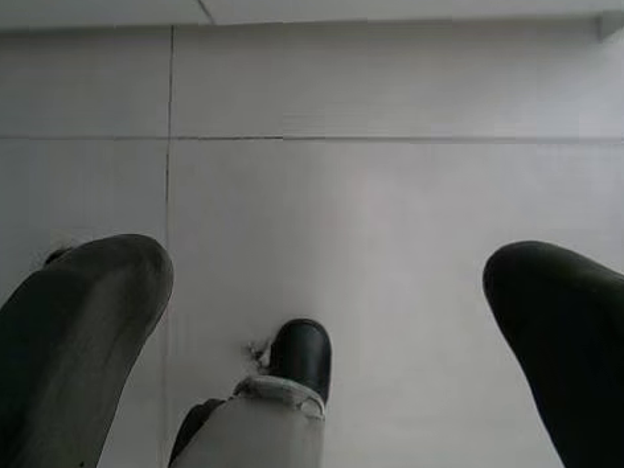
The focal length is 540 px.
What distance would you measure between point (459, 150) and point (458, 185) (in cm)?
4.1

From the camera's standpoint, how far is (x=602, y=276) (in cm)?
8.4

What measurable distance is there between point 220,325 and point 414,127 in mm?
326

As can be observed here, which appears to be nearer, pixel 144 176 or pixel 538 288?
pixel 538 288

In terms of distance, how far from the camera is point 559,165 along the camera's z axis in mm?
612

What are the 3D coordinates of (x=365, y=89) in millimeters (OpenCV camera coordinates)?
(61, -167, 613)

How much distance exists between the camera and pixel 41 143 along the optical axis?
66.7 centimetres

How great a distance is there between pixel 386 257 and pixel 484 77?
9.10 inches

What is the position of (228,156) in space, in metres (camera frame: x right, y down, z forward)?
(-0.101, -0.093, 0.638)

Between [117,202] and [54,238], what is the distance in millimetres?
98

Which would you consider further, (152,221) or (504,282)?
(152,221)

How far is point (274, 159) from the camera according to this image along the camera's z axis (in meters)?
0.632

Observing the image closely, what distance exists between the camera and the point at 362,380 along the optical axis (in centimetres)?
64.3

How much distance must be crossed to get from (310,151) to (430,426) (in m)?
0.349

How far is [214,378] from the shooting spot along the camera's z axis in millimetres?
652

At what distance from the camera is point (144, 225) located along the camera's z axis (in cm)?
65.4

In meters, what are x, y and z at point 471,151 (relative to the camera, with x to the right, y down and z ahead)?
(0.180, -0.094, 0.615)

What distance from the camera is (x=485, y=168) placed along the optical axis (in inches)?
24.25

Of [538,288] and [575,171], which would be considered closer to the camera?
[538,288]

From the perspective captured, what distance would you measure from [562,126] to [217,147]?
0.395 metres

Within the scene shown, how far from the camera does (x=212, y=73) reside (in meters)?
0.633
